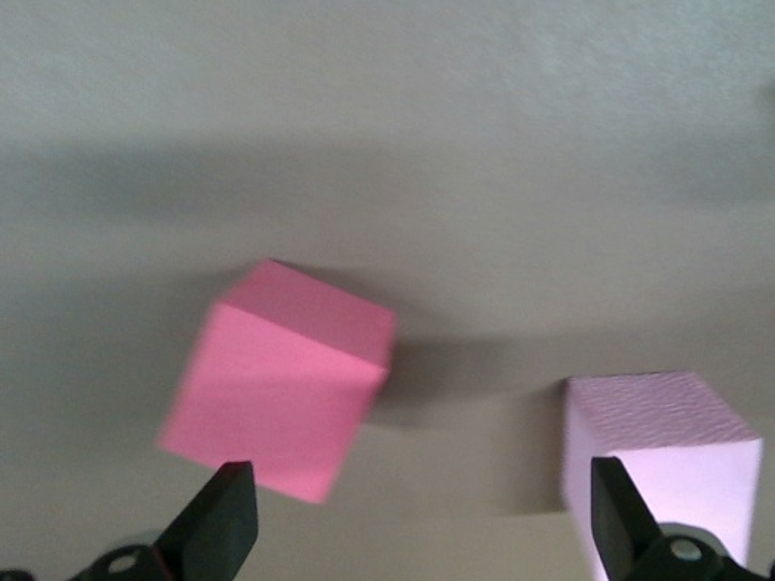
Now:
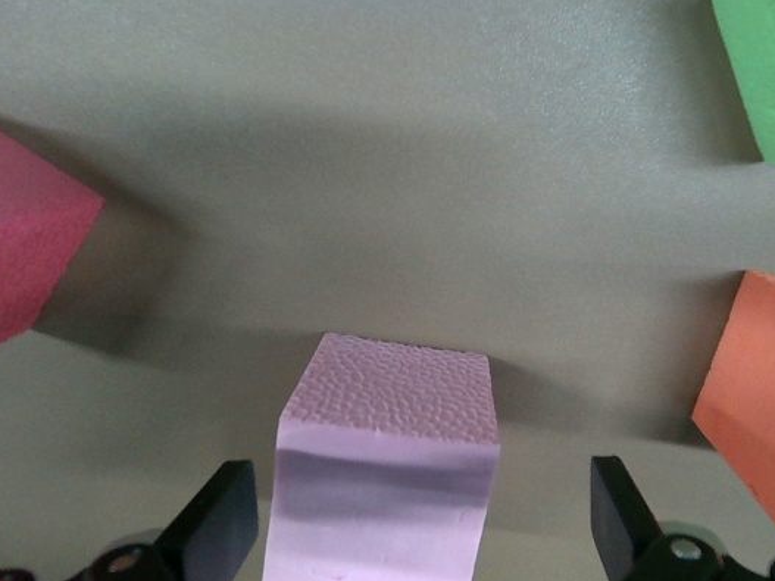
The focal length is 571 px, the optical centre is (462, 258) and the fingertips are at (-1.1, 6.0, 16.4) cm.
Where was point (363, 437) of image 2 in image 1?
[663, 453]
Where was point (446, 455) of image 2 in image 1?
[721, 455]
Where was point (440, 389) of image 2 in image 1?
[682, 405]
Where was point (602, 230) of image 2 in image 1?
[759, 261]
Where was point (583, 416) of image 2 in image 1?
[765, 402]
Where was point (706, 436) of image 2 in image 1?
out of view
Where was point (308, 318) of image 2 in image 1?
[547, 371]
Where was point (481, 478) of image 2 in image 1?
[747, 467]
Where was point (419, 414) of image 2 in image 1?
[686, 428]
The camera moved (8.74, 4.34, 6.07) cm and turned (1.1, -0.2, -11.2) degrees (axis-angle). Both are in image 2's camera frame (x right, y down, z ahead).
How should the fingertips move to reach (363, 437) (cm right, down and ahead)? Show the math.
Same point in image 1: (663, 453)
Lens distortion: small
With the camera's turn undone = (663, 453) rotated by (-1.1, 0.2, 11.2) degrees = (624, 501)
Parallax in x = 624 - 363 = 261 px
Pixels from centre = 624 - 462 = 162 px
Depth = (focal length × move right - pixels from centre × move ahead) / parallax = (571 × 8.74 - 162 × 6.07) / 261 = (4990.54 - 983.34) / 261 = 4007.2 / 261 = 15.4 cm
Right of the camera = (x - centre x) × depth / focal length = (363 - 462) × 15.4 / 571 = -2.7 cm
Down from the camera = (y - centre y) × depth / focal length = (437 - 258) × 15.4 / 571 = 4.8 cm
Offset = (right, down, depth) - fingertips = (-2.7, 4.8, 15.4) - (-1.1, 6.0, 16.4) = (-1.6, -1.2, -1.0) cm
Between the fingers? maybe
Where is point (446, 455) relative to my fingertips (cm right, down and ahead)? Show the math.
Same point in image 1: (721, 455)
Lens distortion: small
With the camera's turn undone = (721, 455) rotated by (-1.1, 0.2, 11.2) degrees = (681, 515)
Parallax in x = 681 - 446 = 235 px
Pixels from centre = 681 - 462 = 219 px
Depth = (focal length × move right - pixels from centre × move ahead) / parallax = (571 × 8.74 - 219 × 6.07) / 235 = (4990.54 - 1329.33) / 235 = 3661.21 / 235 = 15.6 cm
Right of the camera = (x - centre x) × depth / focal length = (446 - 462) × 15.6 / 571 = -0.4 cm
Down from the camera = (y - centre y) × depth / focal length = (455 - 258) × 15.6 / 571 = 5.4 cm
Offset = (right, down, depth) - fingertips = (-0.4, 5.4, 15.6) - (-1.1, 6.0, 16.4) = (0.7, -0.6, -0.8) cm
Between the fingers? yes
